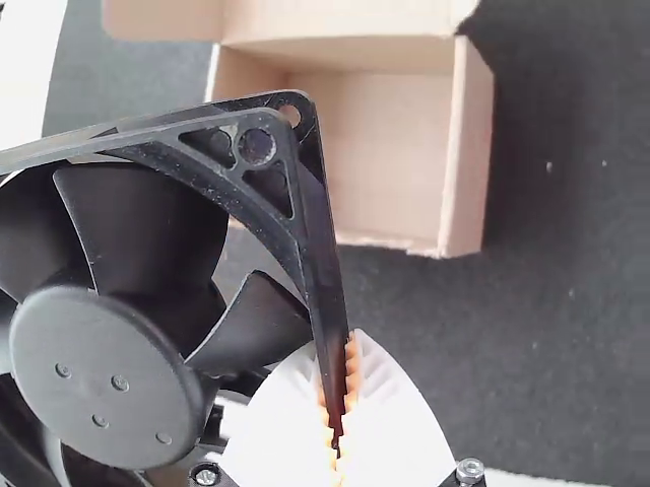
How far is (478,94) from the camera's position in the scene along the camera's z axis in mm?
316

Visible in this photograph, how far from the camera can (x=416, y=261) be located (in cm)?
38.9

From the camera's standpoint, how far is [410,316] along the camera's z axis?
39.2cm

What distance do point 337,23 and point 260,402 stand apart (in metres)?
0.252

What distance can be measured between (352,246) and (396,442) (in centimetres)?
30.6

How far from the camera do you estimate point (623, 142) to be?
31.8cm

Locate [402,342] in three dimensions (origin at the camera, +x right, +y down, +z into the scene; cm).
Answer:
(5.0, 6.2, 39.6)

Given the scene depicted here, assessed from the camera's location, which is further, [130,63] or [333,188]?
[130,63]

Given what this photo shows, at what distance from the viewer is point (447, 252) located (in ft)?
0.963

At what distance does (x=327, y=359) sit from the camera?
0.120 meters

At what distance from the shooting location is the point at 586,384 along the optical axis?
13.13 inches

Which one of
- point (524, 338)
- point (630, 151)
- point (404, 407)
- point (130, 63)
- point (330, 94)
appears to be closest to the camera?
point (404, 407)

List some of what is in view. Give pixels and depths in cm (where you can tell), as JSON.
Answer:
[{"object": "box", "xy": [354, 131], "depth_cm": 40.5}, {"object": "fan", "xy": [152, 305]}]

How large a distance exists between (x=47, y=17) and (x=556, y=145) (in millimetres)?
657

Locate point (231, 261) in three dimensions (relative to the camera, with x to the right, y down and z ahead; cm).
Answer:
(-8.4, 0.5, 46.1)

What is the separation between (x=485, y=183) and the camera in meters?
0.358

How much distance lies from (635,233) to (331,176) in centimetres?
22.6

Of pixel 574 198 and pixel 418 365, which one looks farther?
pixel 418 365
